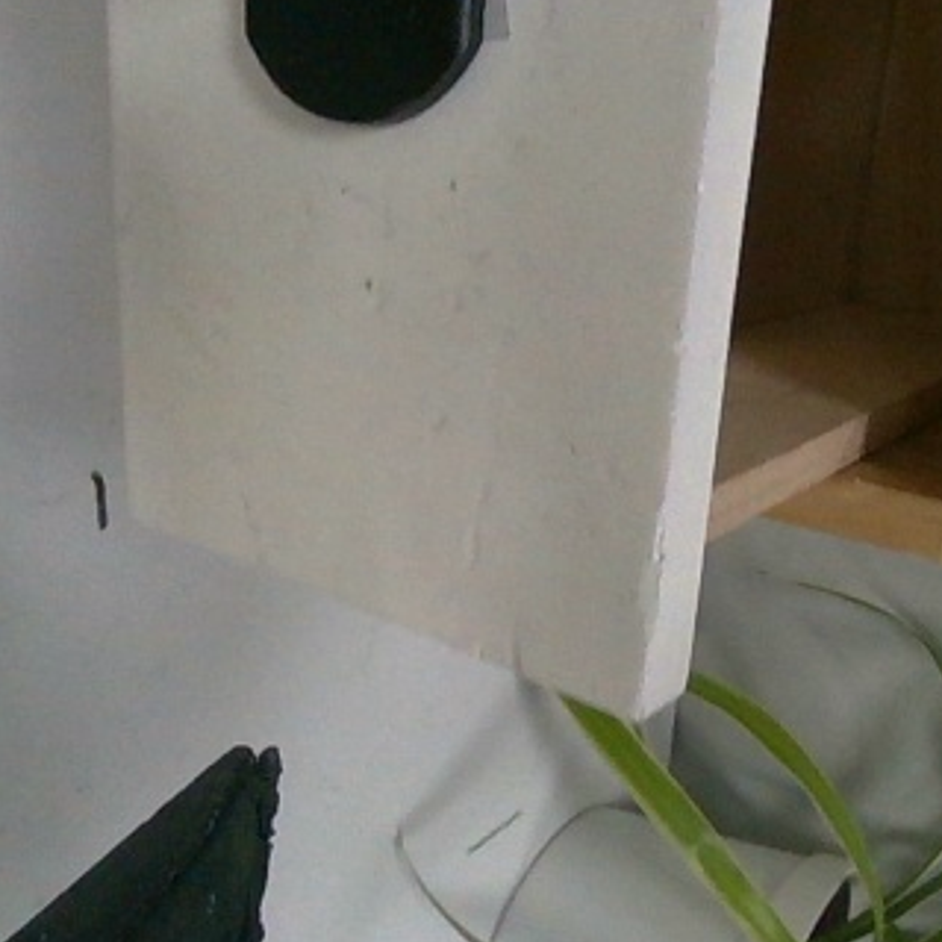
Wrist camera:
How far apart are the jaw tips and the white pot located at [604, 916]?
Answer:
41.8 cm
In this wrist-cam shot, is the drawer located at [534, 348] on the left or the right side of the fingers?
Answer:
left
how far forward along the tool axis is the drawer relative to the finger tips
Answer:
2.7 cm
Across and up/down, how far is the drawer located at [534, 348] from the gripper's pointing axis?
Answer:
left: 1.5 cm, then up: 2.7 cm
